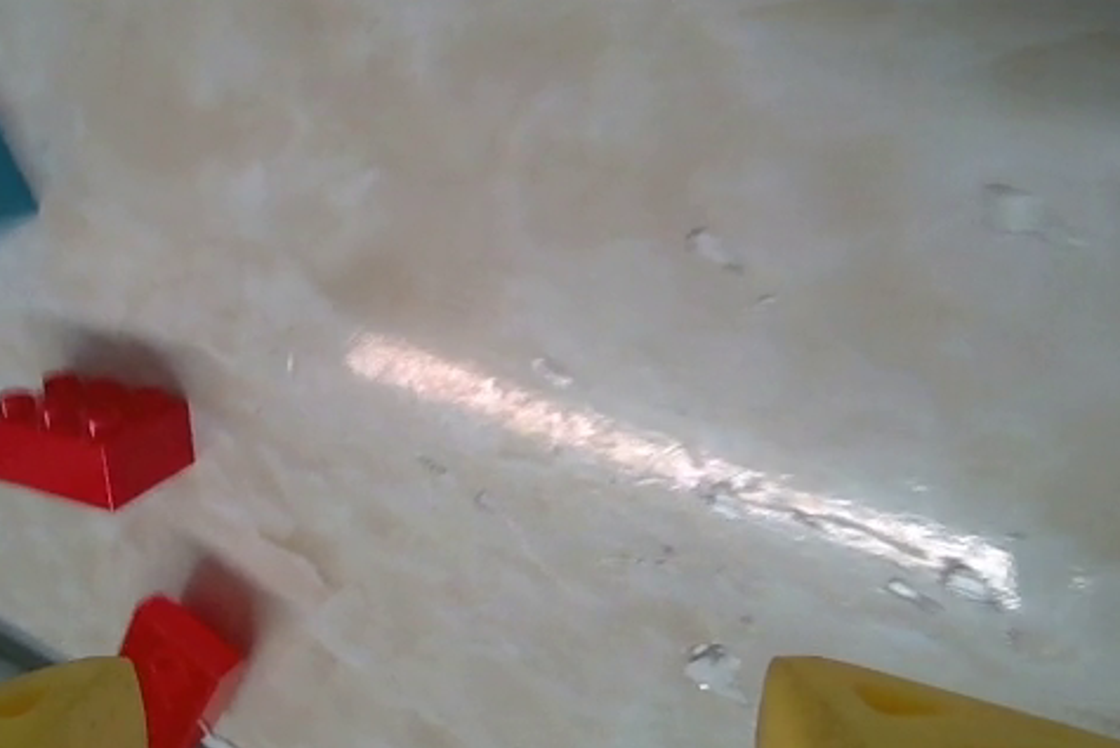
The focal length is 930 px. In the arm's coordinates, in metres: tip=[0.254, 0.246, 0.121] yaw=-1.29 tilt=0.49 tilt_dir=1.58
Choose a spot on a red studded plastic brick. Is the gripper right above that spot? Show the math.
Red studded plastic brick: pixel (97, 442)
Going straight down, the gripper lands at: (702, 366)
Offset right in the picture ≈ -0.140 m
Offset up in the picture ≈ -0.031 m
Picture right, in the arm's axes = (cos(yaw), sin(yaw)) = (cos(-1.29), sin(-1.29)) = (0.277, -0.961)
Picture up, in the arm's axes = (-sin(yaw), cos(yaw)) = (0.961, 0.277)
Move = offset right * picture right + offset up * picture up = -0.140 * (0.277, -0.961) + (-0.031) * (0.961, 0.277) = (-0.069, 0.126) m
Goal = tip + move = (0.254, 0.246) + (-0.069, 0.126) = (0.185, 0.372) m
Length of the move = sqrt((-0.069)^2 + 0.126^2) = 0.144 m
Lined up (within 0.02 m)? 0.144 >= 0.02, so no
